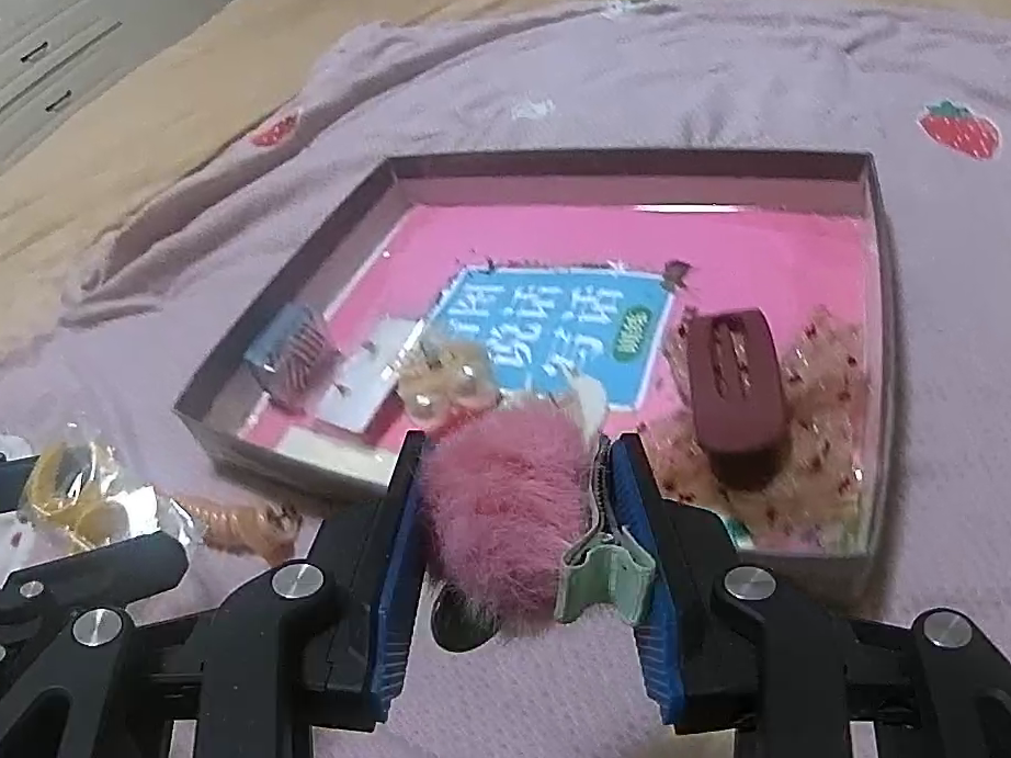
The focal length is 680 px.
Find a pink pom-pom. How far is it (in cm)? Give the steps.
Pixel: (506, 479)
Edge pixels: (425, 506), (585, 517)
Apparent size = √((585 − 425)² + (517 − 506)²) = 160 px
Real size ≈ 2.6 cm
Distance = focal length × real size ÷ apparent size = 680 × 2.6 ÷ 160 = 11.1 cm
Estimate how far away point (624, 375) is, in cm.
29.2
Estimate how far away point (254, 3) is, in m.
1.439
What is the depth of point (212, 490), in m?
0.297
